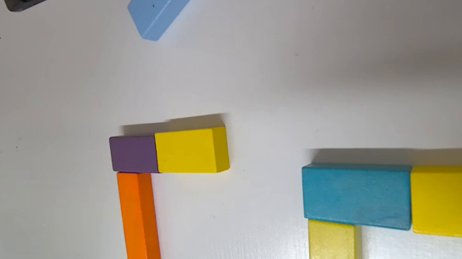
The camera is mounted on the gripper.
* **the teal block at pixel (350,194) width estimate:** 3.0 cm
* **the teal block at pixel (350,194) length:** 5.6 cm
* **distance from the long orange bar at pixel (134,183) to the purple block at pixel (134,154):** 2.3 cm
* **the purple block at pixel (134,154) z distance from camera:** 25.3 cm
